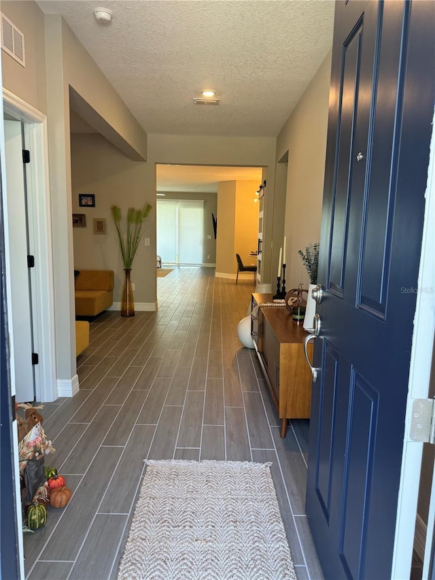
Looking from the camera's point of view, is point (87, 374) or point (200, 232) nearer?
point (87, 374)

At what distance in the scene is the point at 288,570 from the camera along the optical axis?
1.43 meters

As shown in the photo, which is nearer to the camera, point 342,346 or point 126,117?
point 342,346

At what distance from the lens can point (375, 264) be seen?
97 cm

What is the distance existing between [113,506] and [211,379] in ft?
5.52

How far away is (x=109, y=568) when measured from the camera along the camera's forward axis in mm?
1439

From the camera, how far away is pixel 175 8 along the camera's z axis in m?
2.43

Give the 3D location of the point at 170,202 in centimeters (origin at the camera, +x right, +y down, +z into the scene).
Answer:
(-179, -332, 1395)

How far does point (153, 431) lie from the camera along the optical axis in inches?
96.7

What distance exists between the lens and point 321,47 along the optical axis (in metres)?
2.89

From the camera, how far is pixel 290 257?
4434 millimetres

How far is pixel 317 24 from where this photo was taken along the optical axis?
2.57 meters

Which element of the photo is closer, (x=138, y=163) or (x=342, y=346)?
(x=342, y=346)

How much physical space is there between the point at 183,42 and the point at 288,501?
322 centimetres

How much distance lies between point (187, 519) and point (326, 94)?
10.1 feet

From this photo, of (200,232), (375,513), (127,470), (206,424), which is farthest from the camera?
(200,232)

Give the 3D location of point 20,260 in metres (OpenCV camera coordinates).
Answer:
(-1.43, -0.21, 2.68)

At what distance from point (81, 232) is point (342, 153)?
553 cm

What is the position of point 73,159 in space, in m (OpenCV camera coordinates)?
(-2.33, -2.11, 5.95)

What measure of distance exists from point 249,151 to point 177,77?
2.40 meters

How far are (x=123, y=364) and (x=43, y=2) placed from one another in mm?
2972

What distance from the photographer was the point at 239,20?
255 cm

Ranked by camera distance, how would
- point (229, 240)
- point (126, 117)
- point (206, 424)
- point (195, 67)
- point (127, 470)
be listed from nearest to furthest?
point (127, 470) < point (206, 424) < point (195, 67) < point (126, 117) < point (229, 240)
